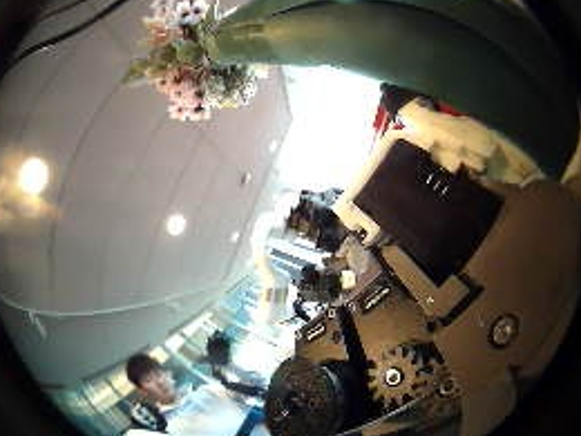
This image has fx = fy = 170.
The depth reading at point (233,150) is 2.3 m.
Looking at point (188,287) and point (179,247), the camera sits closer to point (179,247).
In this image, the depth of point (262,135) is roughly 3.0 m.
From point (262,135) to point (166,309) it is 3.3 m.
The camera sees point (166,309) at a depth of 1.8 m.
